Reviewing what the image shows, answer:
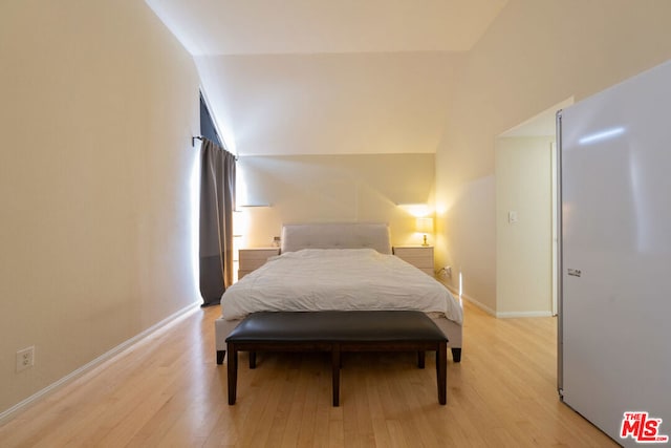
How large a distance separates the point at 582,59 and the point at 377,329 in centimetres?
236

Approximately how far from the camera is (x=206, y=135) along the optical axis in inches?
171

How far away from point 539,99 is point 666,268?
74.9 inches

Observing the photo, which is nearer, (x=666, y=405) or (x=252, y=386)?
(x=666, y=405)

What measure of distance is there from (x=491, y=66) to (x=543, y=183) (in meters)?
1.36

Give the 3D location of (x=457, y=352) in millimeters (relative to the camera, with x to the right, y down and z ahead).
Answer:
(915, 958, 2328)

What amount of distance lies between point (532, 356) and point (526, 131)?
2.07 metres

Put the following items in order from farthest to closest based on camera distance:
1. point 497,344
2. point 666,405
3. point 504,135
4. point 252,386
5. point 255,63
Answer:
point 255,63
point 504,135
point 497,344
point 252,386
point 666,405

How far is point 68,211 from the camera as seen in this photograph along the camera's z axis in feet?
6.75

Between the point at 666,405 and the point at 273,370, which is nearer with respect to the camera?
the point at 666,405

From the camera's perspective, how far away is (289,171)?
505 cm

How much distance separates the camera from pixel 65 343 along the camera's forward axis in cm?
204

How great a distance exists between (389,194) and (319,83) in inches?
79.2

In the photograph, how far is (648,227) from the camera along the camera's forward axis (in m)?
1.31

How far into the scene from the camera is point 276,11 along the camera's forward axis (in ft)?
9.55

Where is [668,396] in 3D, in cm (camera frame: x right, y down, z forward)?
(134, 69, 125)

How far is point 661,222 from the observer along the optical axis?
4.16ft

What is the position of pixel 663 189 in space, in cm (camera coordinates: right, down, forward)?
(133, -14, 126)

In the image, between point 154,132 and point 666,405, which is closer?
point 666,405

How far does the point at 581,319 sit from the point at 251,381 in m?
1.99

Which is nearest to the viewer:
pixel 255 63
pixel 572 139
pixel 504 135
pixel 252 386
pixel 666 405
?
pixel 666 405

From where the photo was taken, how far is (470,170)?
3.86 metres

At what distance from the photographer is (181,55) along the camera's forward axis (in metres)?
3.55
